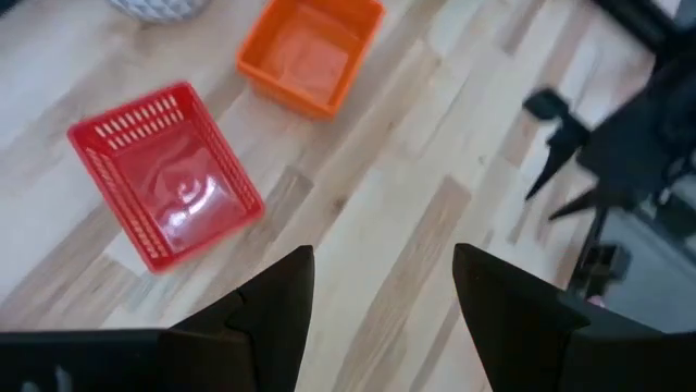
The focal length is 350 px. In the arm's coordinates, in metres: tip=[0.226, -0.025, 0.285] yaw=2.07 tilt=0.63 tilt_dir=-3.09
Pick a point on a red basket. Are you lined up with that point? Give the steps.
Red basket: pixel (158, 158)
Where the gripper would land if lowered straight down: (280, 272)
Offset right in the picture ≈ -0.134 m
Offset up in the picture ≈ 0.118 m
Picture right, in the arm's axes = (cos(yaw), sin(yaw)) = (cos(2.07), sin(2.07)) = (-0.479, 0.878)
Picture up, in the arm's axes = (-sin(yaw), cos(yaw)) = (-0.878, -0.479)
Move = offset right · picture right + offset up · picture up = -0.134 · (-0.479, 0.878) + 0.118 · (-0.878, -0.479) = (-0.039, -0.174) m
New position = tip + move = (0.226, -0.025) + (-0.039, -0.174) = (0.187, -0.199) m
Length of the move = √((-0.039)² + (-0.174)²) = 0.178 m
Lined up (within 0.02 m)? 0.178 ≥ 0.02, so no
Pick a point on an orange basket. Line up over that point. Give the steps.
Orange basket: pixel (300, 56)
Where the gripper would land if lowered straight down: (280, 272)
Offset right in the picture ≈ 0.013 m
Offset up in the picture ≈ 0.263 m
Picture right, in the arm's axes = (cos(yaw), sin(yaw)) = (cos(2.07), sin(2.07)) = (-0.479, 0.878)
Picture up, in the arm's axes = (-sin(yaw), cos(yaw)) = (-0.878, -0.479)
Move = offset right · picture right + offset up · picture up = 0.013 · (-0.479, 0.878) + 0.263 · (-0.878, -0.479) = (-0.237, -0.115) m
New position = tip + move = (0.226, -0.025) + (-0.237, -0.115) = (-0.011, -0.140) m
Length of the move = √((-0.237)² + (-0.115)²) = 0.263 m
Lined up before the move (within 0.02 m)? 0.263 ≥ 0.02, so no
